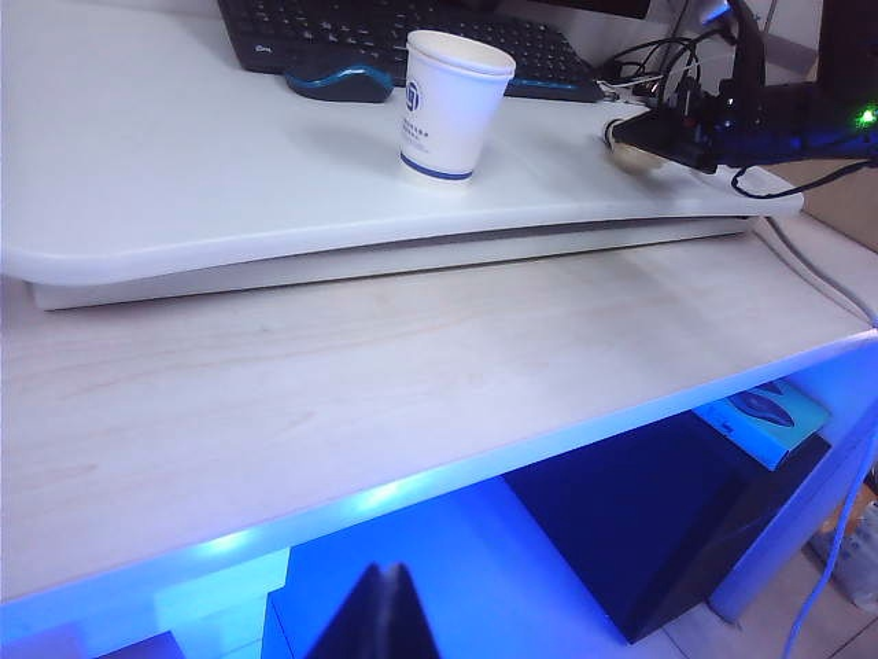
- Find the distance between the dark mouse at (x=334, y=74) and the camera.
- Along the camera's viewing axis, the dark mouse at (x=334, y=74) is 0.535 meters out.
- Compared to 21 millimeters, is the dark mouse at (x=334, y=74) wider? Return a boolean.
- True
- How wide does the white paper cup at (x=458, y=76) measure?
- The true width of the white paper cup at (x=458, y=76) is 0.059 meters.
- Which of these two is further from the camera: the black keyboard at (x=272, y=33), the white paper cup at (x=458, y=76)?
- Between the black keyboard at (x=272, y=33) and the white paper cup at (x=458, y=76), the greater distance from the camera belongs to the black keyboard.
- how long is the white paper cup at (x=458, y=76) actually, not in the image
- The overall length of the white paper cup at (x=458, y=76) works out to 0.097 meters.
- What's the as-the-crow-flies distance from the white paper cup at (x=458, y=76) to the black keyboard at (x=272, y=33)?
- The Euclidean distance from the white paper cup at (x=458, y=76) to the black keyboard at (x=272, y=33) measures 0.264 meters.
